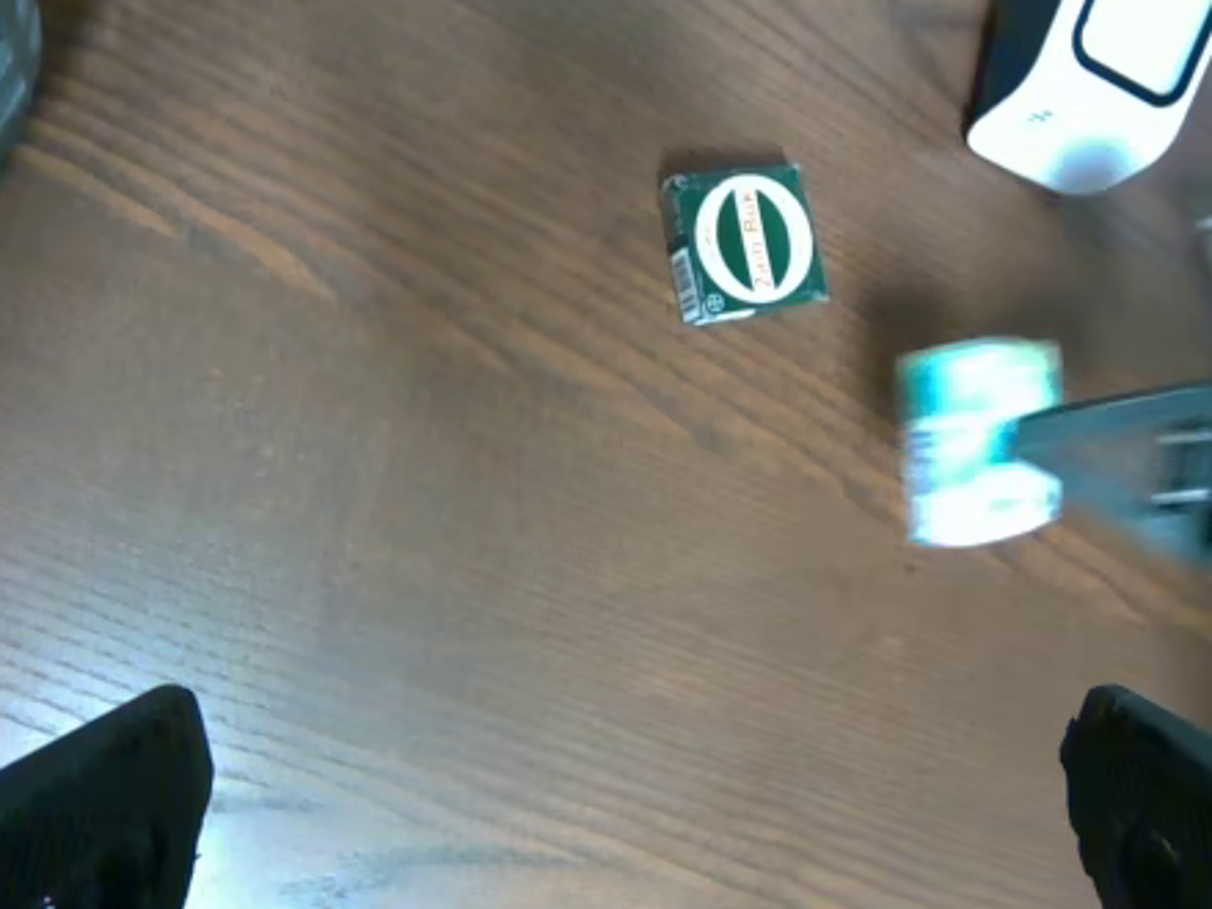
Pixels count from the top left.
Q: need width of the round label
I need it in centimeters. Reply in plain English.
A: Width-wise, the round label comes in at 5.5 centimeters.
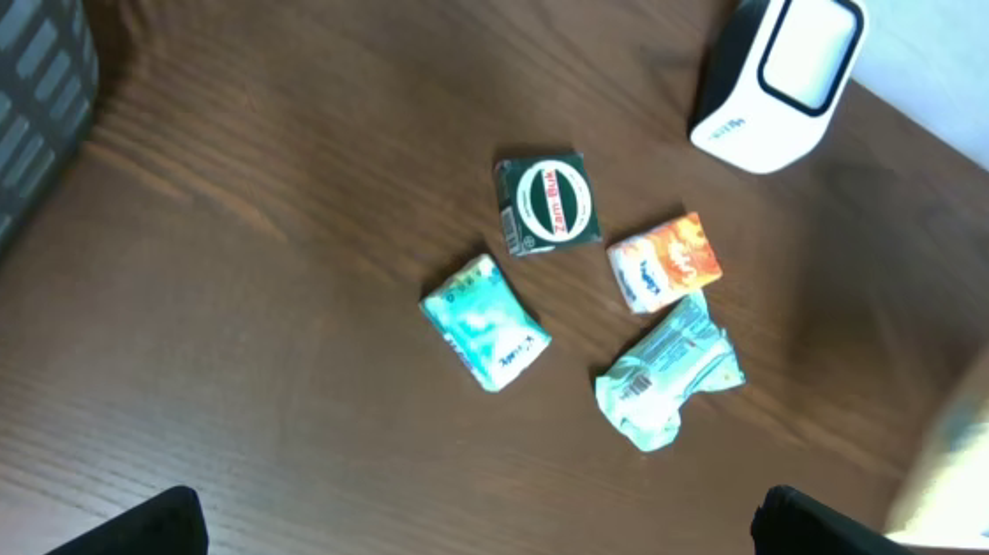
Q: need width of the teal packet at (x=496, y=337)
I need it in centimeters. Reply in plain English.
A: Width-wise, the teal packet at (x=496, y=337) comes in at 4.9 centimeters.
